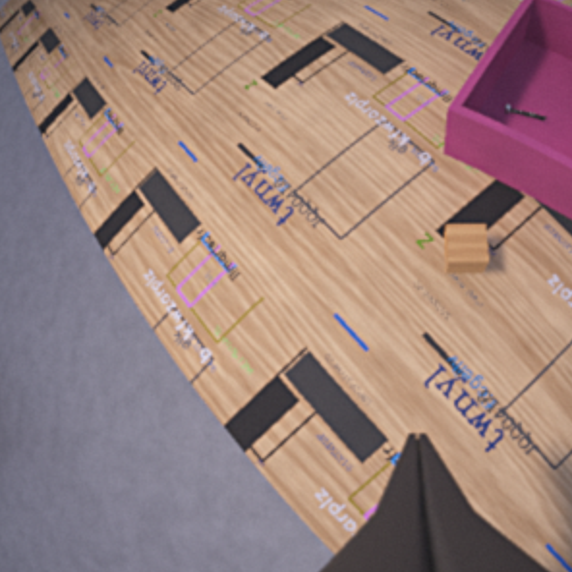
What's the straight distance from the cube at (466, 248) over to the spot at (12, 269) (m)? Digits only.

1.840

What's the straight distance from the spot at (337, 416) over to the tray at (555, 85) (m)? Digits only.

0.278

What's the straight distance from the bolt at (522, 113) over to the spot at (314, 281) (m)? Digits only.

0.181

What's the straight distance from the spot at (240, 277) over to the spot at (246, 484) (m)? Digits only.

0.970

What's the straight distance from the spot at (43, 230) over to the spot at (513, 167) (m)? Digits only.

1.743

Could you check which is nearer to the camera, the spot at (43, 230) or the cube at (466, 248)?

cube at (466, 248)

